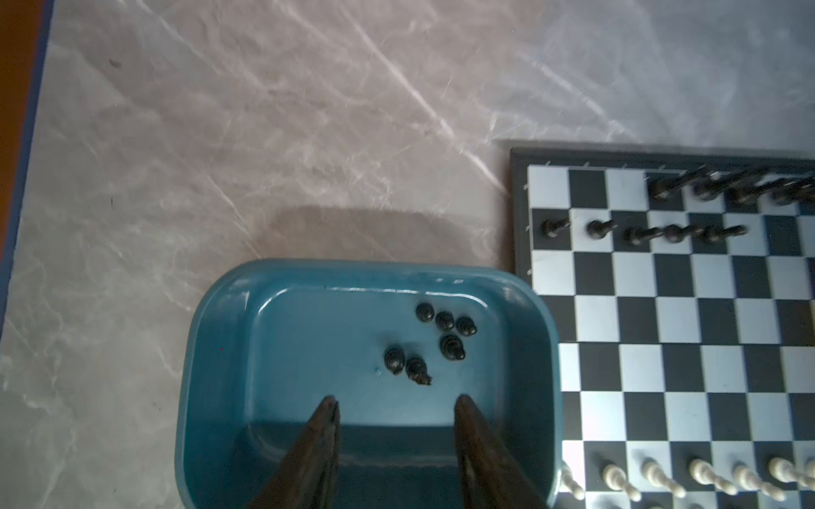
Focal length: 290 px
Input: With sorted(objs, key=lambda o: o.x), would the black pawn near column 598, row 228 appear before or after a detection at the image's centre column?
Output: after
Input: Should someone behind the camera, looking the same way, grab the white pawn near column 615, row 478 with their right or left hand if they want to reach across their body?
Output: left
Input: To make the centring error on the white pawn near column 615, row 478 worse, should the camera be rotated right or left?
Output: left
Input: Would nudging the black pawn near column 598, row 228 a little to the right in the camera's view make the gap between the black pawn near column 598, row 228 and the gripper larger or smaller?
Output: larger
